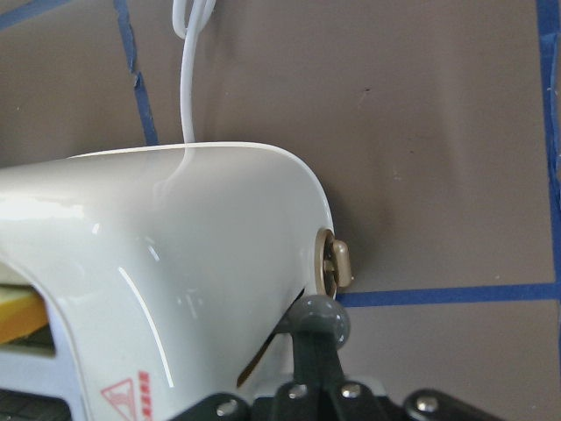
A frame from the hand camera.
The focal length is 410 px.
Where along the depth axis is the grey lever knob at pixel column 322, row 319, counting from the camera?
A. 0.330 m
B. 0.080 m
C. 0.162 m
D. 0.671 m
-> C. 0.162 m
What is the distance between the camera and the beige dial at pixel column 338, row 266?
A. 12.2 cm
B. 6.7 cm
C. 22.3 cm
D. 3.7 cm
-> C. 22.3 cm
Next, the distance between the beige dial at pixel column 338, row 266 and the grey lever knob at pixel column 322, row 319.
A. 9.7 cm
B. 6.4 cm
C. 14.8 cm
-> B. 6.4 cm
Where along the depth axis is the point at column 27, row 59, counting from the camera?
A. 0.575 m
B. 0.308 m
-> B. 0.308 m
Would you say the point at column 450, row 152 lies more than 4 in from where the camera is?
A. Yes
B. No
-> A. Yes
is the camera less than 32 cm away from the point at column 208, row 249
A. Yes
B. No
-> A. Yes
